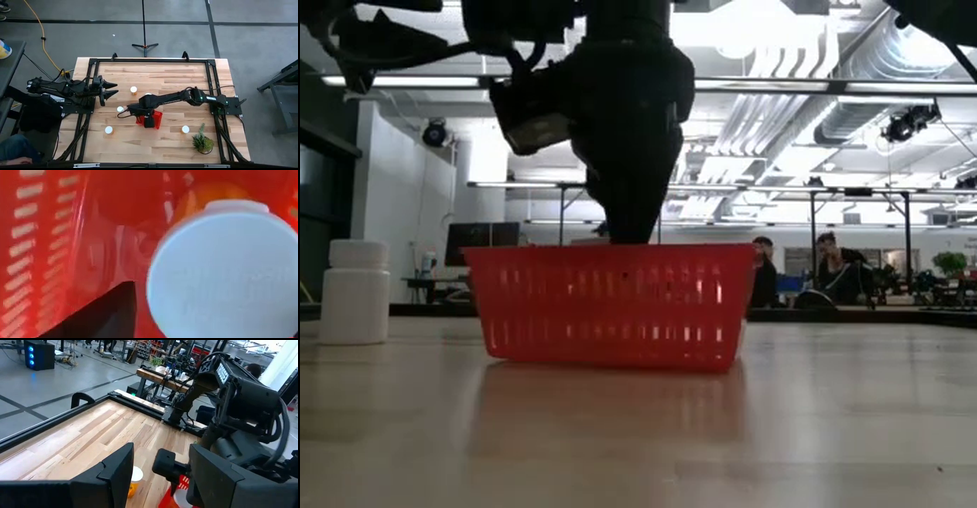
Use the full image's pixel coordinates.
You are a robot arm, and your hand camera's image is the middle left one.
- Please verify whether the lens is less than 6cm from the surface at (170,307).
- Nope
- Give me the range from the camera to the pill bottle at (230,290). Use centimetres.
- 7.9cm
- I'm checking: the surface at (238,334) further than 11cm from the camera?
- Nope
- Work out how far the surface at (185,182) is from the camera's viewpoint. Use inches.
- 5.4in
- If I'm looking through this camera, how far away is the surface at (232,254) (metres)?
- 0.075m
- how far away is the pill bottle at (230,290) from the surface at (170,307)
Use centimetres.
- 1.6cm
